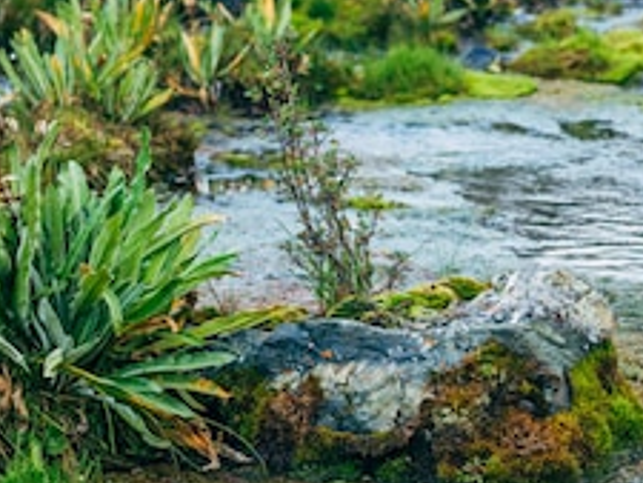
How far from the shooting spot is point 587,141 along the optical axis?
13689mm

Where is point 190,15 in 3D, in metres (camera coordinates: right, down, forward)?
(-1.25, -2.14, 16.54)

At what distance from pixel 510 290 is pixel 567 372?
0.52m

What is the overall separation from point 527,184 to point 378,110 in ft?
9.50

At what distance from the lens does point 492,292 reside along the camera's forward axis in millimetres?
7911

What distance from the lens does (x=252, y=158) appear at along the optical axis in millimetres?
13091

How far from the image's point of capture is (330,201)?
802 centimetres

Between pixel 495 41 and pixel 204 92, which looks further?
pixel 495 41

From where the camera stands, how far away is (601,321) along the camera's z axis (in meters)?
7.68

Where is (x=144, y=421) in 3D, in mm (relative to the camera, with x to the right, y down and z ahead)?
(-728, 737, 7246)

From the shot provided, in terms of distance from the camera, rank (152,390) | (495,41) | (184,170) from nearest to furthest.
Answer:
(152,390) → (184,170) → (495,41)

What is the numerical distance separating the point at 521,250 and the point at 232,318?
334 centimetres

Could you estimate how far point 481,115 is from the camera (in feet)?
48.2

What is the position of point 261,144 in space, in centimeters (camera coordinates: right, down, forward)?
(-47, -76, 1363)

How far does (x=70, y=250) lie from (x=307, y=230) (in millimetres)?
1196

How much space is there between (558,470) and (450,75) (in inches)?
343

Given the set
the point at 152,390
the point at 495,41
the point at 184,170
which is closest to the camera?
the point at 152,390

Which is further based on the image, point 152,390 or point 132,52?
point 132,52

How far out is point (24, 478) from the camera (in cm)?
674

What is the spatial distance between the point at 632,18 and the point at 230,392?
11852 mm

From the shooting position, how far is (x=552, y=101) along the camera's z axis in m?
15.2

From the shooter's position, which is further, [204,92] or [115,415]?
[204,92]

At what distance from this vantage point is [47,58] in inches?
493
